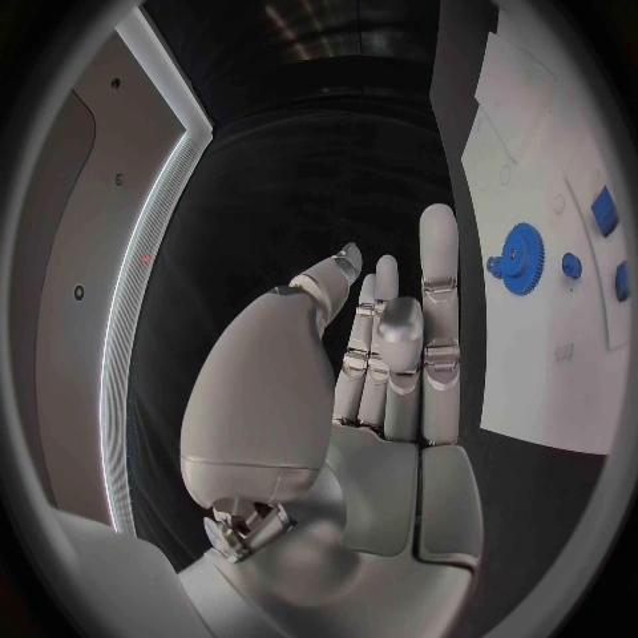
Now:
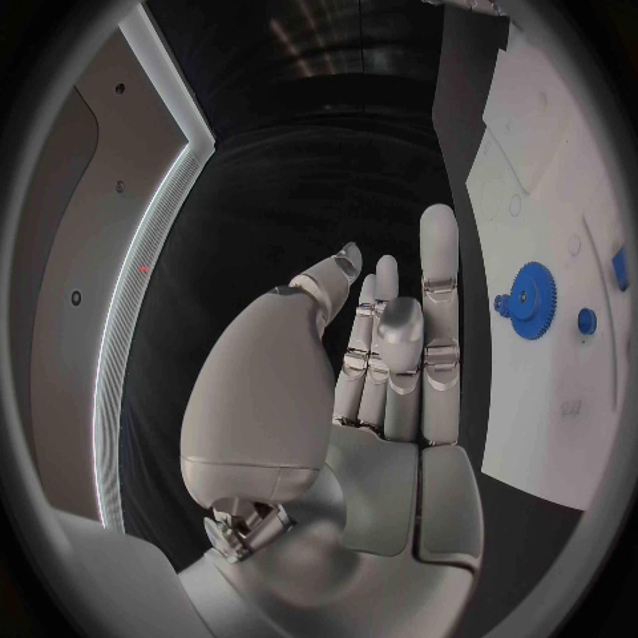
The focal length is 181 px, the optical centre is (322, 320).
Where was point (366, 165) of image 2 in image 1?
[364, 146]
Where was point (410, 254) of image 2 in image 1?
[409, 231]
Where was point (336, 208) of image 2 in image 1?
[336, 187]
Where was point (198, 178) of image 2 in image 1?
[197, 167]
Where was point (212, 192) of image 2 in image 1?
[211, 178]
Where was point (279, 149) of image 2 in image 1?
[278, 133]
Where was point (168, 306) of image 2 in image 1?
[171, 293]
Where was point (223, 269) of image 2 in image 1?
[226, 252]
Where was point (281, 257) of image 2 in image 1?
[282, 237]
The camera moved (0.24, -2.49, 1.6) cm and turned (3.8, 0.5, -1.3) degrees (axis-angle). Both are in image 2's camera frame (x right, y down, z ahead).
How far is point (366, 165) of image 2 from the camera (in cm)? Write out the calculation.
Same point in image 1: (364, 146)
Lens distortion: too large to triangulate
Depth by eye ≈ 74.2 cm
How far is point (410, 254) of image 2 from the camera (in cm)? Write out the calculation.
Same point in image 1: (409, 231)
Lens distortion: too large to triangulate
Depth by eye ≈ 59.4 cm
